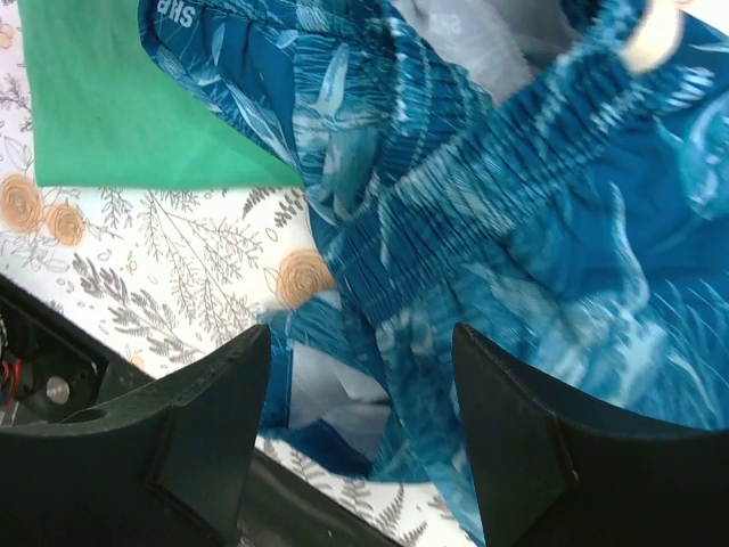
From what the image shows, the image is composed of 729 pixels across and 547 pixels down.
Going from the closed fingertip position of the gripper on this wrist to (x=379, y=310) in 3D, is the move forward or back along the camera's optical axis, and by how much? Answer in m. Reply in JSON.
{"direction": "forward", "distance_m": 0.038}

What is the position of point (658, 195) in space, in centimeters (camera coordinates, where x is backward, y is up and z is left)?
(-15.1, 2.8, -10.0)

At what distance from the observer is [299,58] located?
0.590ft

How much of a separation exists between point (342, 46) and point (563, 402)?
0.527 feet

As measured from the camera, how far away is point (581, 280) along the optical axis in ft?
0.522

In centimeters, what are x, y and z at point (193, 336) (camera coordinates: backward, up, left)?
(-28.5, -3.7, 11.0)

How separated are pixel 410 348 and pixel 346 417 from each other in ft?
0.270

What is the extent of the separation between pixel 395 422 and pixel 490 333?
6.3 cm

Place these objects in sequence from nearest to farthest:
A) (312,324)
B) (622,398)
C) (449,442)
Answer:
(622,398) < (449,442) < (312,324)

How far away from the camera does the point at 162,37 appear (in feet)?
0.600

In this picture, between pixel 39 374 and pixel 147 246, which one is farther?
pixel 39 374

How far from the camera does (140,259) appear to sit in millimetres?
286

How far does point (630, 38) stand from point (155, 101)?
0.225 meters

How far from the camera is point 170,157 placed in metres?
0.247

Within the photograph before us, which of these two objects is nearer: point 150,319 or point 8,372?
point 150,319

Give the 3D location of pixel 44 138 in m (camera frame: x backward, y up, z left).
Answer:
(-0.269, 0.085, 0.195)

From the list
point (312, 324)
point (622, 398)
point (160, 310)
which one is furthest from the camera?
point (160, 310)

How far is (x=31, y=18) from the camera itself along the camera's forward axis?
0.265 meters

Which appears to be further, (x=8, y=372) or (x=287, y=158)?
(x=8, y=372)

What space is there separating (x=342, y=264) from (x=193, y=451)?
0.118 metres

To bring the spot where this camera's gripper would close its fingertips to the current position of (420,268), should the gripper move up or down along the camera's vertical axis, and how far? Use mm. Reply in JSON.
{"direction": "up", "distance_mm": 23}

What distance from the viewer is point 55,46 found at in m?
0.259

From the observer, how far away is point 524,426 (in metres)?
0.083

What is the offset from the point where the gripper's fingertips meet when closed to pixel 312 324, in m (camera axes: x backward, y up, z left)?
(-0.078, -0.004, 0.025)

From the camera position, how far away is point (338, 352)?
23.2cm

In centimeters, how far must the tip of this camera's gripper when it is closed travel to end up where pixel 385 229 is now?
4.7

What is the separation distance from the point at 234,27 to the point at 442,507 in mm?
268
